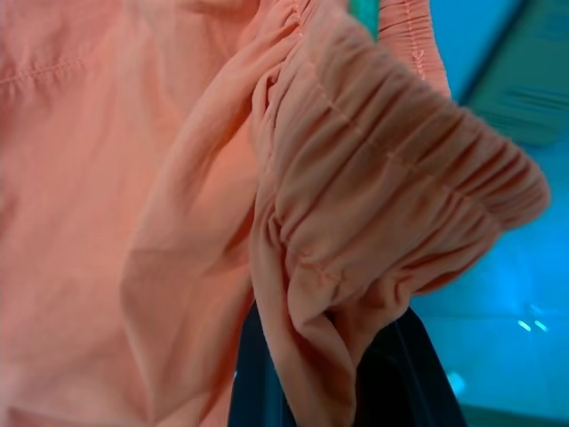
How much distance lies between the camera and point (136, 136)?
116mm

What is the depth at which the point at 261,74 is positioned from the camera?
86 mm

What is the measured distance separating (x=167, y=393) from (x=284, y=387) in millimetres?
45

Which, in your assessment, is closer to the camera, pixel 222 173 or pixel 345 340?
pixel 345 340

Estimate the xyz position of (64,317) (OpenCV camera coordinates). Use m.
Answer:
(-0.064, 0.031, 0.103)

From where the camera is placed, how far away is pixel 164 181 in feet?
0.296

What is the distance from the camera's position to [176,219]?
0.088m

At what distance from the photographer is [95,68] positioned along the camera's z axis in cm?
12.9

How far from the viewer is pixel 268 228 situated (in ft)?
0.215

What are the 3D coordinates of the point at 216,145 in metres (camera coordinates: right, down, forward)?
(-0.016, -0.017, 0.090)

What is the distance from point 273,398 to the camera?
0.057m

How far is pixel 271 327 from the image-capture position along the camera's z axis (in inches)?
2.40

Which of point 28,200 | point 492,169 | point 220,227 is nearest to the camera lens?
point 492,169

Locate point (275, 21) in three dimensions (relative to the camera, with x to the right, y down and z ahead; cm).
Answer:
(-0.1, -5.1, 9.3)

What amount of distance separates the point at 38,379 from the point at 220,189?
0.078 meters

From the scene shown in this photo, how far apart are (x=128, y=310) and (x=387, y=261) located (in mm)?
66

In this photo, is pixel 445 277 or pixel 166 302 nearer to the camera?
pixel 445 277

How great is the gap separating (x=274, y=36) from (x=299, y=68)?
0.035 metres

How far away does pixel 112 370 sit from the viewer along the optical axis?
9.7 centimetres

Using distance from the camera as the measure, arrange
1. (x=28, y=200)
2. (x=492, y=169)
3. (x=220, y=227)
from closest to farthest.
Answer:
(x=492, y=169), (x=220, y=227), (x=28, y=200)

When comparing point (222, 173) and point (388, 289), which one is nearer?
point (388, 289)

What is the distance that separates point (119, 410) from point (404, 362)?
0.078m
